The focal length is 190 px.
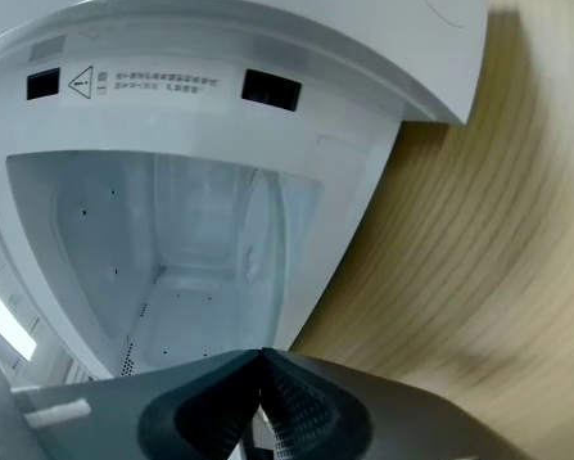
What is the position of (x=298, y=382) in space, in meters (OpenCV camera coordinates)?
(0.006, 0.063, 0.067)

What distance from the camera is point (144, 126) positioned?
5.6 centimetres

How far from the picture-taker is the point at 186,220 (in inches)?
12.30

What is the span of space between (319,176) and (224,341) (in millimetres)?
291

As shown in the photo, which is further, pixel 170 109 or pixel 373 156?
pixel 373 156

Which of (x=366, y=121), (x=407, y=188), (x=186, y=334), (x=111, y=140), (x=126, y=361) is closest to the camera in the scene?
(x=111, y=140)

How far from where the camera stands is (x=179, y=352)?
8.63 inches

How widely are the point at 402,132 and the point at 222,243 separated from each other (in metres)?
0.32

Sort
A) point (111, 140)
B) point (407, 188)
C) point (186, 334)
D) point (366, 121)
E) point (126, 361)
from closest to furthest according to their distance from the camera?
point (111, 140) < point (366, 121) < point (407, 188) < point (126, 361) < point (186, 334)

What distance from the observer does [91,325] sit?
0.12m

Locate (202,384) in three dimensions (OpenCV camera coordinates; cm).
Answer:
(-3.2, 5.9, 5.5)

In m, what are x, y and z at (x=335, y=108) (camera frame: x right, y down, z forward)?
(0.020, -0.048, 0.072)

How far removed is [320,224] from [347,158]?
0.107ft

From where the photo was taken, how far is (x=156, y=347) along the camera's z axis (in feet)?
0.68

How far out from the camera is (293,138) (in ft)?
0.24

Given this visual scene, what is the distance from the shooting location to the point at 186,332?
25.4 centimetres

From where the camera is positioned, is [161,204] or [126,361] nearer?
[126,361]

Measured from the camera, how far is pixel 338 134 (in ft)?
0.25

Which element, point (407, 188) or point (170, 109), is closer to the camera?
point (170, 109)

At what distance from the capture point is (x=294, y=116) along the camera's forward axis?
0.228 feet

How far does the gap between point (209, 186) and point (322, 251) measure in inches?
9.95

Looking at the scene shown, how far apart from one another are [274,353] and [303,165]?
0.09m

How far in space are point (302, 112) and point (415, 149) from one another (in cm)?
7.0
